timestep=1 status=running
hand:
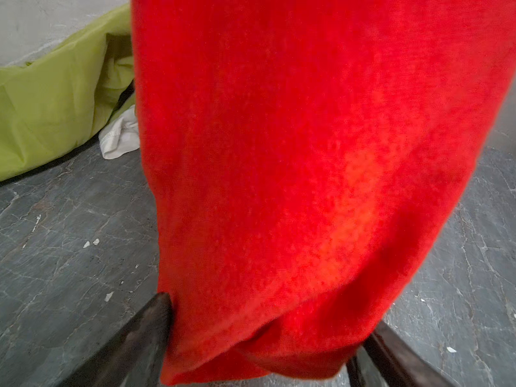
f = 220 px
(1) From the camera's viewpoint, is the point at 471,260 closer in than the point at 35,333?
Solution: no
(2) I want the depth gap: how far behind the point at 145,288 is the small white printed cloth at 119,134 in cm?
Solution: 9.5
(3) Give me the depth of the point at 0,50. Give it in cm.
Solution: 26.4
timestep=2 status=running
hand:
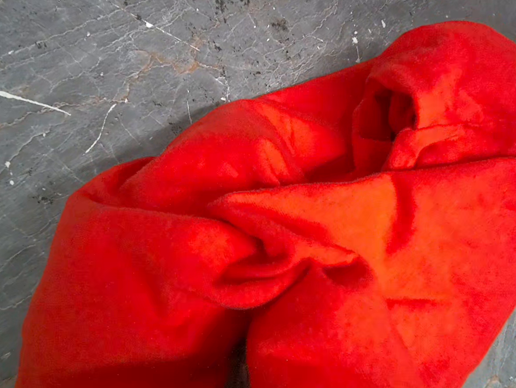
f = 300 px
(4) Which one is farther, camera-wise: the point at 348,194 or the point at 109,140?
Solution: point at 109,140
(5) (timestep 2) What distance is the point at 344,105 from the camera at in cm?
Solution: 19.0
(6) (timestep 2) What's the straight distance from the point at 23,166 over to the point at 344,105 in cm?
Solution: 18.7
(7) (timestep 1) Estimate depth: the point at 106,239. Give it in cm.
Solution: 19.9
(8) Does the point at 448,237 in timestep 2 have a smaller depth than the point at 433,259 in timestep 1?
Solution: yes
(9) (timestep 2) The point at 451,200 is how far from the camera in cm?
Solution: 13.1
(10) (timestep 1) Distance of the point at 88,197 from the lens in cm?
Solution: 22.6
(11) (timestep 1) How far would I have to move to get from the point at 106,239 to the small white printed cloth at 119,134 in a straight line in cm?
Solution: 13.6
